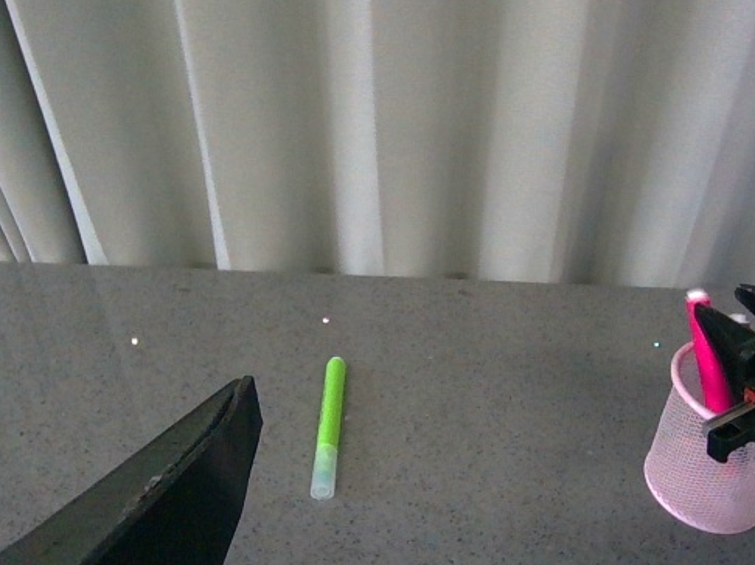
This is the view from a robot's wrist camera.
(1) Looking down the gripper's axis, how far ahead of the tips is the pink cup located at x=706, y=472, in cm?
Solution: 19.0 cm
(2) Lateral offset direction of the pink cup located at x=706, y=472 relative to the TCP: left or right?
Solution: Right
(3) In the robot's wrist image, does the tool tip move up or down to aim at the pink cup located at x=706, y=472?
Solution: Down
